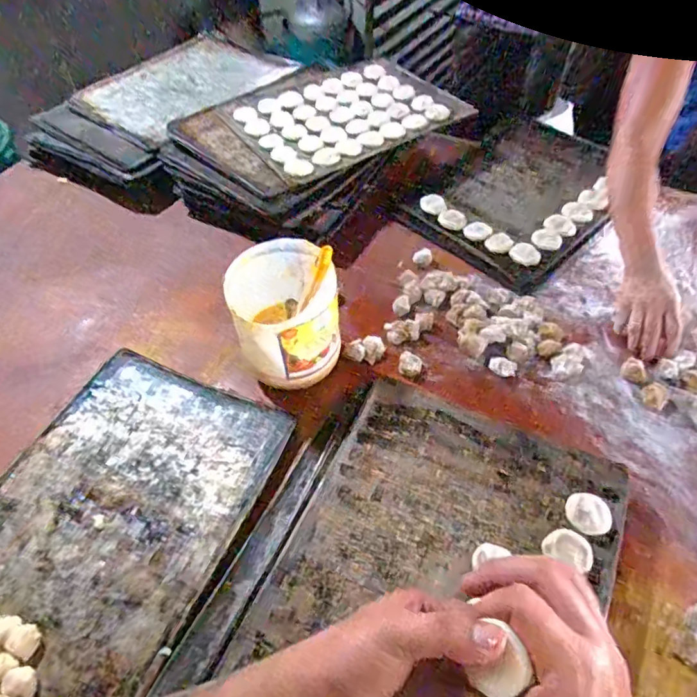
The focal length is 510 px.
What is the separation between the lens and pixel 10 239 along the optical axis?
1.044 metres

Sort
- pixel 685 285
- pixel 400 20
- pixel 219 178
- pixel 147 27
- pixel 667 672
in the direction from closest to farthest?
pixel 667 672, pixel 685 285, pixel 219 178, pixel 400 20, pixel 147 27

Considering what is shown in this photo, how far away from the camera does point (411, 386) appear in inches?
29.09

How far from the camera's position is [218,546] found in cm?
62.0

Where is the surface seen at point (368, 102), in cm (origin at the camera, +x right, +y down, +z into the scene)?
(4.3, -52.5, 109.0)

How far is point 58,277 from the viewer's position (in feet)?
3.114

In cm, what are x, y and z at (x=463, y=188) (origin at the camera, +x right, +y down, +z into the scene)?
(23.3, -32.4, 103.5)

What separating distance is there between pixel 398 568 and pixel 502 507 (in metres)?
0.147

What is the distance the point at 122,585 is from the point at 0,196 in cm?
92.1

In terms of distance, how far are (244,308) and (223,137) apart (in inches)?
19.63

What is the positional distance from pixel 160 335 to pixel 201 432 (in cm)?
25.5

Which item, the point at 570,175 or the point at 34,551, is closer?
the point at 34,551

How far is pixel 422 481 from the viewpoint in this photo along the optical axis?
632mm

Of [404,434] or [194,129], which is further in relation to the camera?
[194,129]

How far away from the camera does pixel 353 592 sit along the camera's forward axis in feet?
1.821

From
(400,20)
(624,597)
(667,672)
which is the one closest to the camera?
(667,672)

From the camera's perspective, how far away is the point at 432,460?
0.650 metres

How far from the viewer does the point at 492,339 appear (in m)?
0.779

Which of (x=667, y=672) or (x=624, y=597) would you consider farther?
(x=624, y=597)

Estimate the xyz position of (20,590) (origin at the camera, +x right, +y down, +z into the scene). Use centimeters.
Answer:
(-38.3, 28.2, 59.7)

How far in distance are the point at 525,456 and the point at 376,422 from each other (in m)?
0.195

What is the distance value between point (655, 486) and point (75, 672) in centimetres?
71.2

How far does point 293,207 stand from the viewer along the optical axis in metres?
0.916
